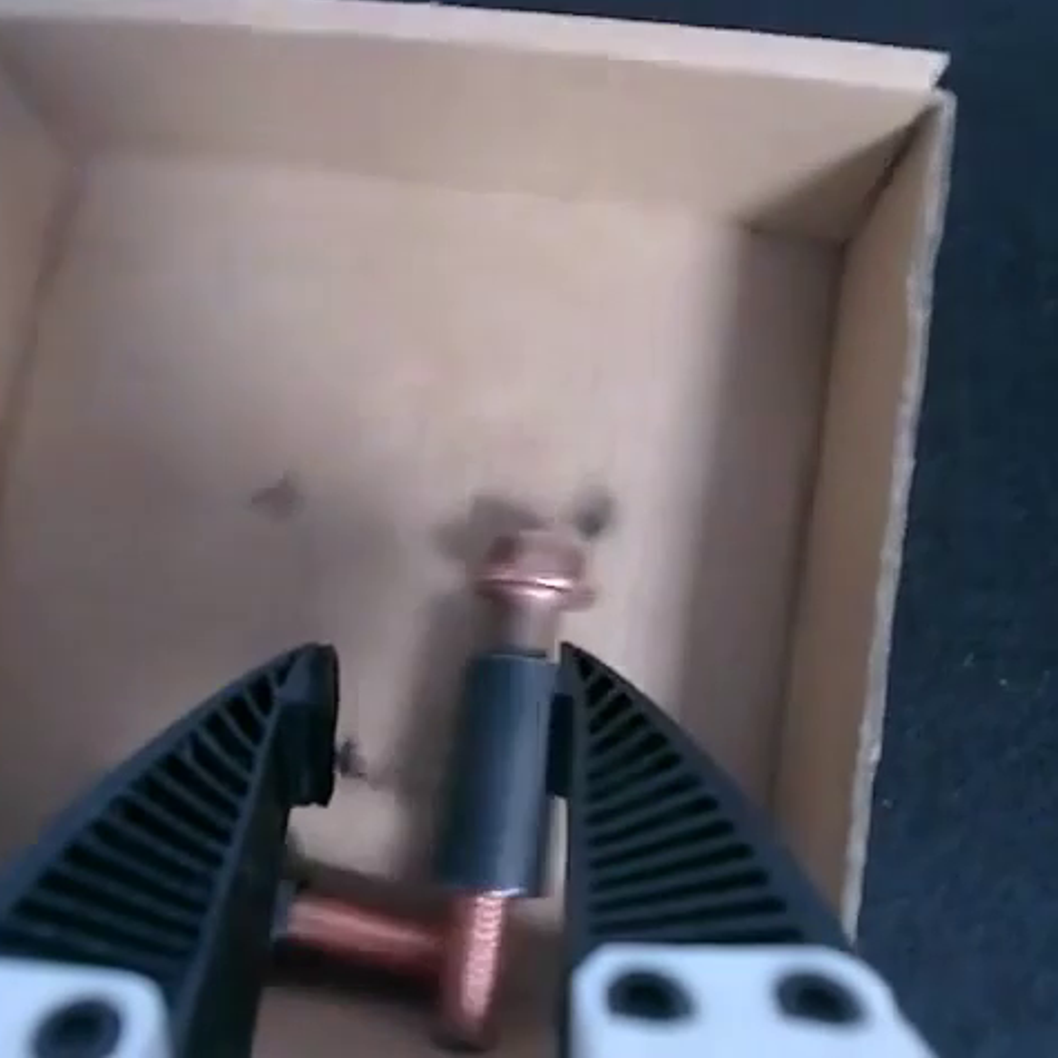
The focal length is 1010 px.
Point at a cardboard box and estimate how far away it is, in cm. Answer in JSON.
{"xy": [402, 266], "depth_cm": 18.8}
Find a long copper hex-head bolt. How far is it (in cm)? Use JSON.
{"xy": [531, 573], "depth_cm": 16.6}
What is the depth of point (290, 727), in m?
0.12
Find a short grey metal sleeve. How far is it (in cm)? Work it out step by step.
Position in the image: (491, 847)
Edge pixels: (488, 893), (505, 653)
Size in the image = sqrt((505 - 488)^2 + (893 - 653)^2) = 241 px
Physical size ≈ 3.6 cm
Depth = focal length * physical size / size in the image = 1010 * 3.6 / 241 = 15.1 cm
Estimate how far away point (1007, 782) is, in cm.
16.1
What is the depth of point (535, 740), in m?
0.16
